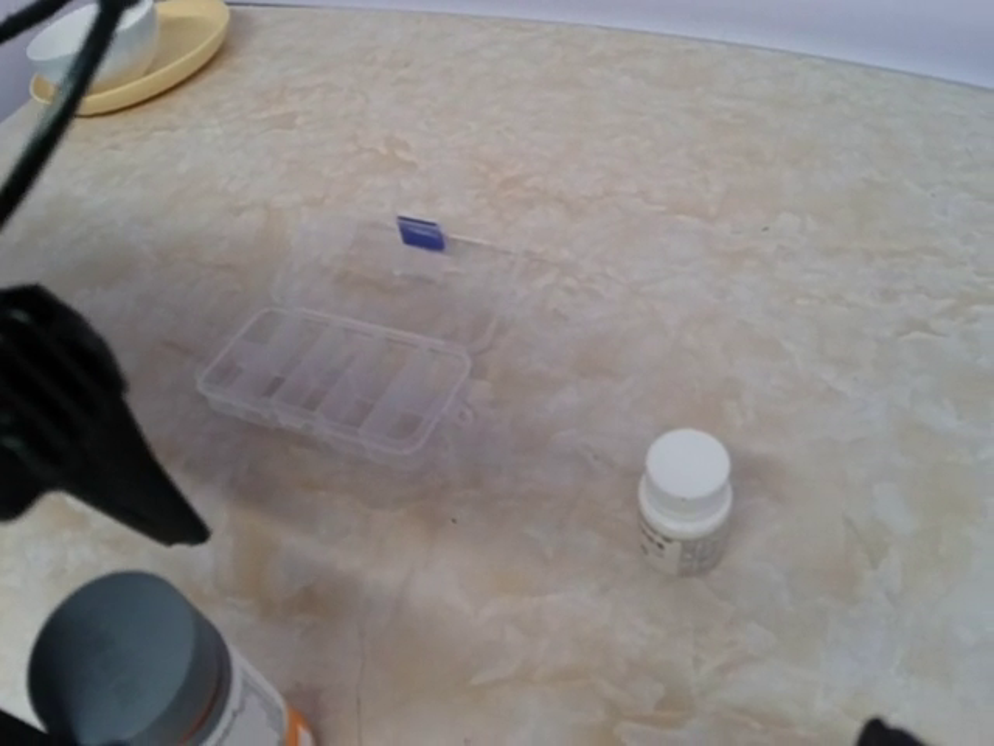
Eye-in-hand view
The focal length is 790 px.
Would the small white bottle at (685,490) go between two walls 7.5 centimeters apart? Answer yes or no.
=> Yes.
Which of the small white bottle at (685,490) and the white bowl at (53,50) is at the front, depth-wise?
=> small white bottle
Say the depth of the tan plate at (191,24). (Unit: centimetres) Leave out the unit.
=> 71.3
